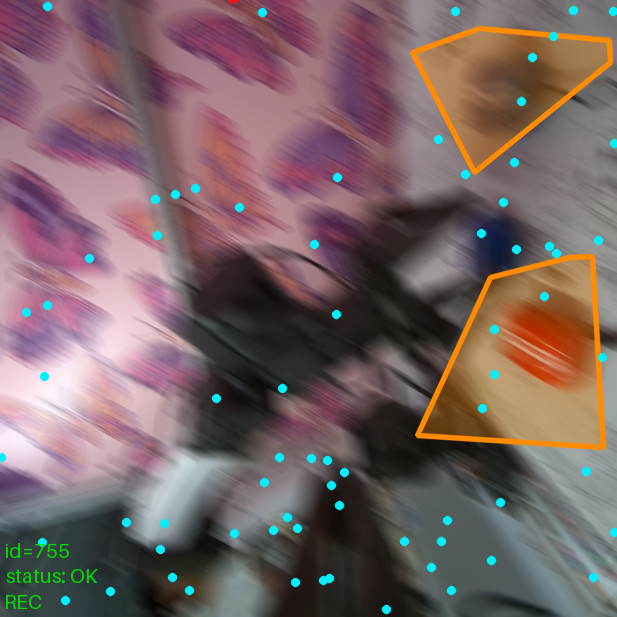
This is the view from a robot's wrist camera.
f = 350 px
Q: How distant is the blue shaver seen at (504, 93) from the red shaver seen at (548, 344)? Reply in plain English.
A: I'd say 18.7cm.
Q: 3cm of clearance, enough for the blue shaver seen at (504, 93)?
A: no
